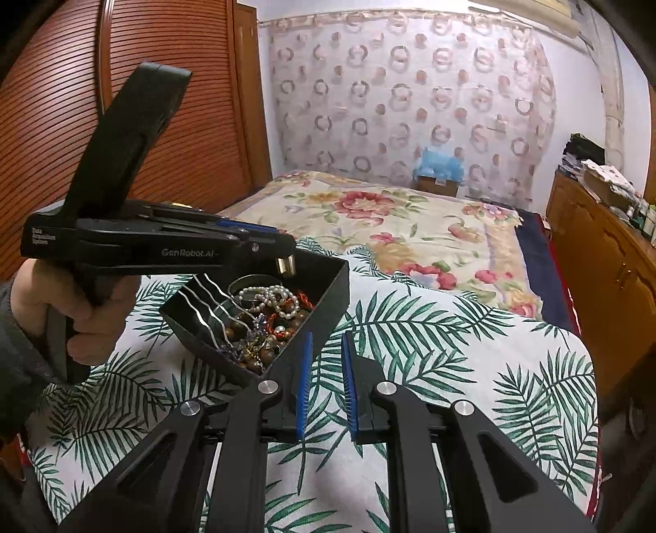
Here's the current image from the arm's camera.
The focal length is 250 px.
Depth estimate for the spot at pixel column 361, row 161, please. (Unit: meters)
I'd say 1.899 metres.
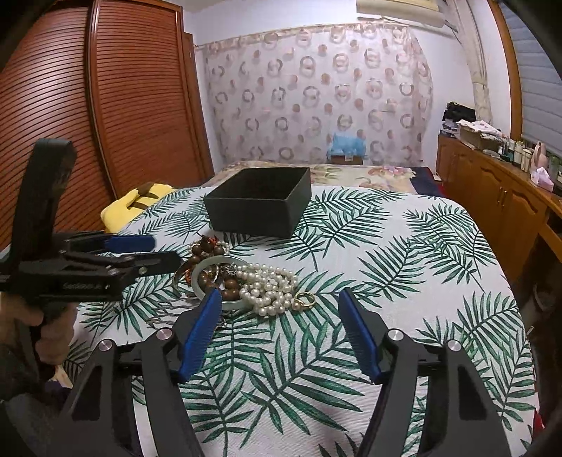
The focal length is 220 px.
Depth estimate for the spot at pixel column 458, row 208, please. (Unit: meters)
I'd say 0.292 metres.
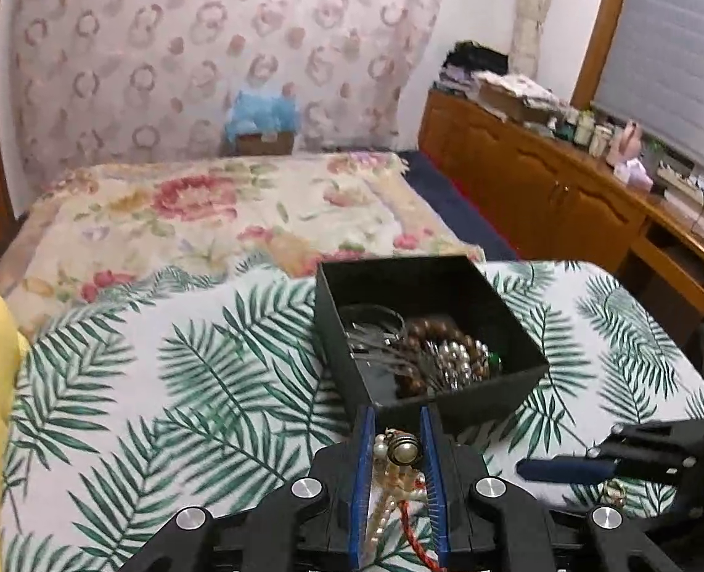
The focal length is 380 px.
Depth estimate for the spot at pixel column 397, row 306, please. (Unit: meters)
I'd say 0.314 metres.
